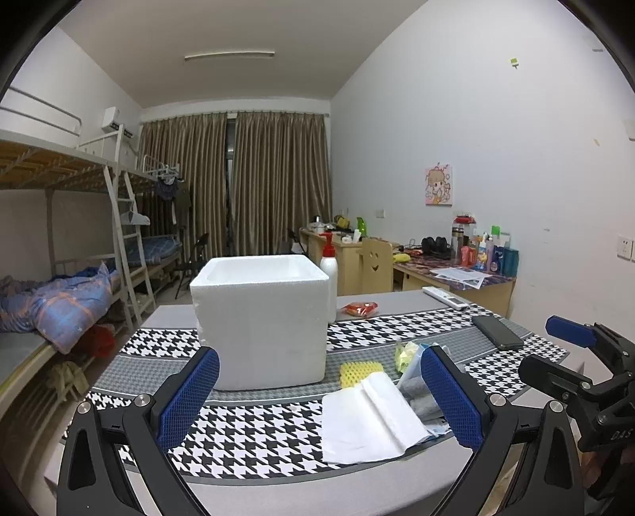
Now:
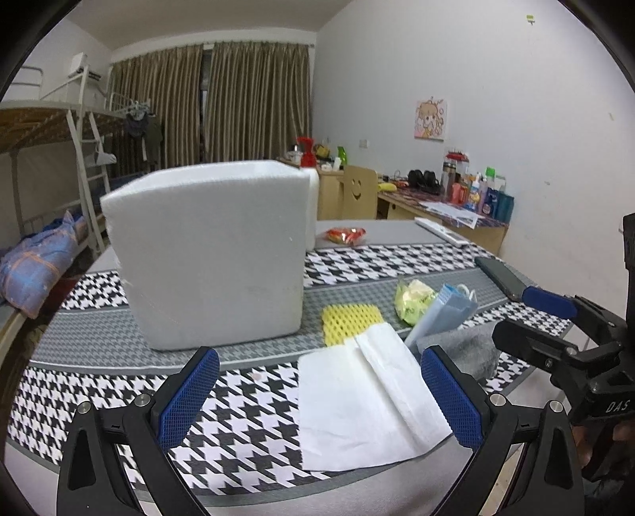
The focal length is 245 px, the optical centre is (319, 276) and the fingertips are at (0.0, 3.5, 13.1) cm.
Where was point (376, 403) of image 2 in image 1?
[373, 422]
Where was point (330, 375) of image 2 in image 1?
[343, 406]
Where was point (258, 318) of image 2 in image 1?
[295, 370]
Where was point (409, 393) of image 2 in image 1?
[395, 415]
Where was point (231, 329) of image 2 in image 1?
[273, 378]
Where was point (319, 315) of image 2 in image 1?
[338, 370]
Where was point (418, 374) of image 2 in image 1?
[402, 401]
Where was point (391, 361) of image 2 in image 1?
[383, 395]
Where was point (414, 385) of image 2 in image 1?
[399, 410]
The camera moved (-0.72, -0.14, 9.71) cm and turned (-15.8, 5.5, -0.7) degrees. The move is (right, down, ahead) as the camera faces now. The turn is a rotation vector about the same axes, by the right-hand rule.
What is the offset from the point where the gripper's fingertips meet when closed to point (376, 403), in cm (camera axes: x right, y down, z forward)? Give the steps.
In image 1: (373, 422)
Lens distortion: too large to triangulate
Estimated depth ~ 14.1 cm
Right of the camera ~ 3.7 cm
Down from the camera ~ 8.2 cm
From the fingertips = (right, down, depth) - fingertips = (3.7, 8.2, 14.1) - (0.0, 3.5, 13.1) = (3.7, 4.7, 1.0) cm
Between the fingers? no
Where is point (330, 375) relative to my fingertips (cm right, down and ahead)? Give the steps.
In image 1: (343, 406)
Lens distortion: too large to triangulate
Estimated depth ~ 16.8 cm
Right of the camera ~ 0.8 cm
Down from the camera ~ 7.2 cm
From the fingertips = (right, down, depth) - fingertips = (0.8, 7.2, 16.8) - (0.0, 3.5, 13.1) = (0.8, 3.7, 3.7) cm
Between the fingers? no
